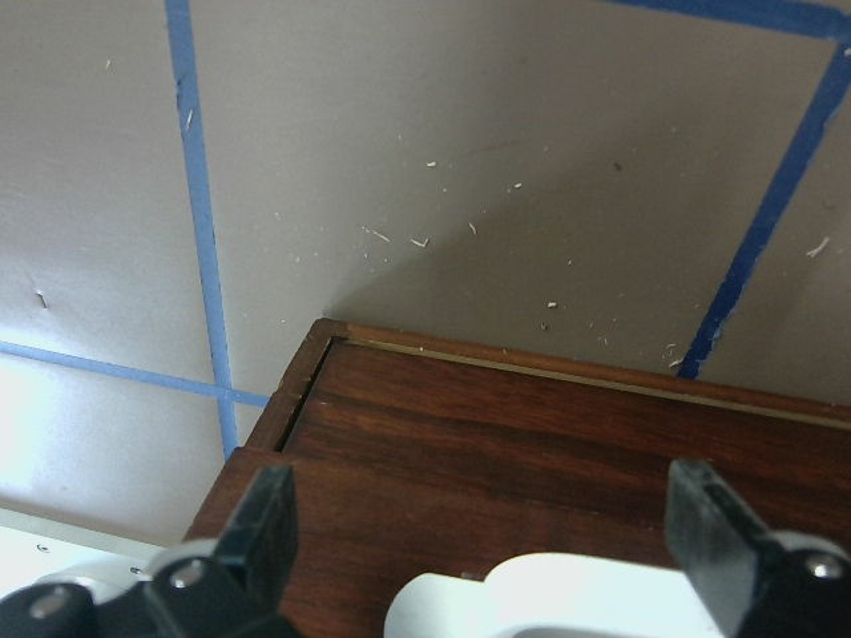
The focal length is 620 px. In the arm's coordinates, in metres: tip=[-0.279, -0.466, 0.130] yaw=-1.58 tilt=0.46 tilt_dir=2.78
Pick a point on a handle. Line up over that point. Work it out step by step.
Handle: at (573, 598)
Going straight down, the gripper lands at: (519, 224)
Offset right in the image ≈ 0.028 m
Offset up in the image ≈ -0.052 m
Image right, in the arm's axes = (cos(yaw), sin(yaw)) = (cos(-1.58), sin(-1.58)) = (-0.009, -1.000)
Image up, in the arm's axes = (-sin(yaw), cos(yaw)) = (1.000, -0.009)
Move = offset right × image right + offset up × image up = 0.028 × (-0.009, -1.000) + (-0.052) × (1.000, -0.009) = (-0.052, -0.028) m
New position = tip + move = (-0.279, -0.466) + (-0.052, -0.028) = (-0.331, -0.494) m
Distance to move = √((-0.052)² + (-0.028)²) = 0.059 m
Lined up already (within 0.02 m)? 0.059 ≥ 0.02, so no
